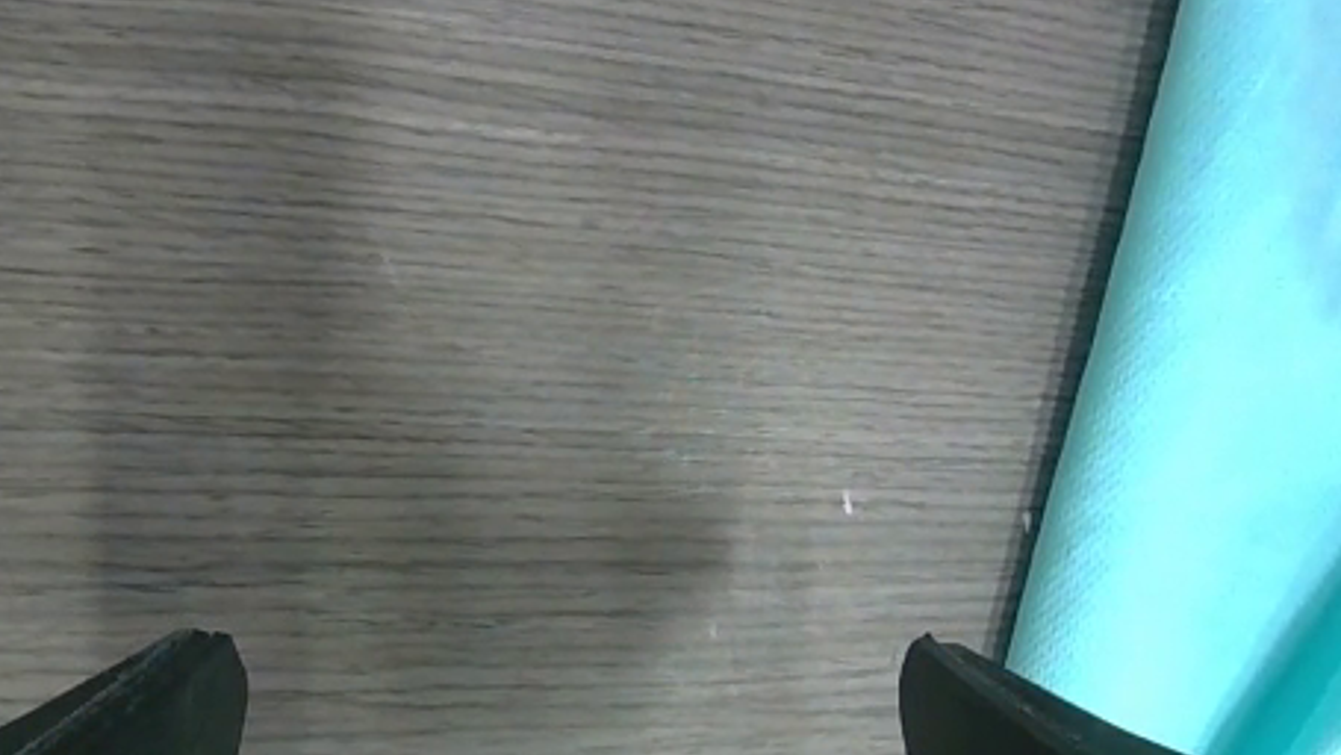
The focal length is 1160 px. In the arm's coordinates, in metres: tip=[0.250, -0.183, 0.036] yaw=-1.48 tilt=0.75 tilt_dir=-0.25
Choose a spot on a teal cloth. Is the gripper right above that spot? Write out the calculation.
Teal cloth: pixel (1283, 570)
Where the gripper would land: (523, 626)
Offset right in the picture ~ 0.134 m
Offset up in the picture ~ 0.003 m
Picture right, in the arm's axes = (cos(yaw), sin(yaw)) = (cos(-1.48), sin(-1.48)) = (0.091, -0.996)
Picture up, in the arm's axes = (-sin(yaw), cos(yaw)) = (0.996, 0.091)
Move = offset right * picture right + offset up * picture up = 0.134 * (0.091, -0.996) + 0.003 * (0.996, 0.091) = (0.015, -0.133) m
Target = tip + move = (0.250, -0.183) + (0.015, -0.133) = (0.265, -0.316) m
Distance to move = sqrt(0.015**2 + (-0.133)**2) = 0.134 m
Lined up (within 0.02 m)? 0.134 >= 0.02, so no
